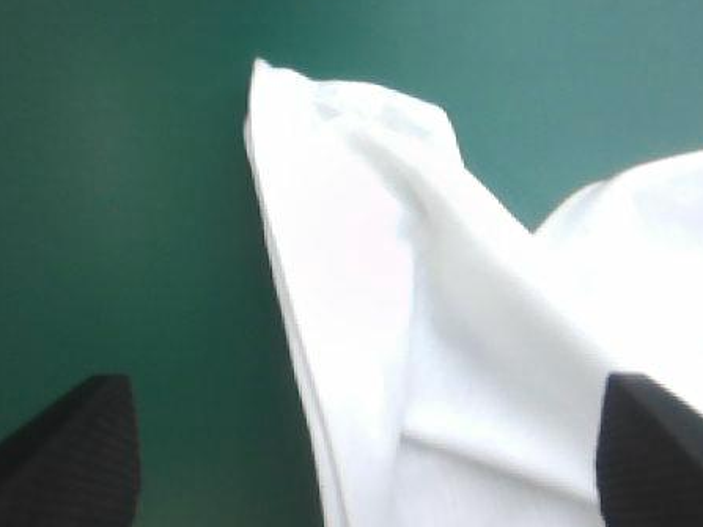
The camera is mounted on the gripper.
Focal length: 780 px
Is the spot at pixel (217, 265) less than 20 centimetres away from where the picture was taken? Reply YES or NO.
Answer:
NO
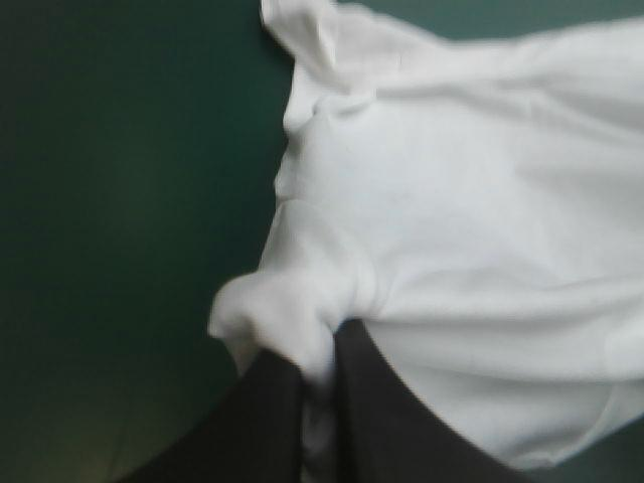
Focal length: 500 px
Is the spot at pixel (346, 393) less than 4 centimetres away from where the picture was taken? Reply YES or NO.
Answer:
NO
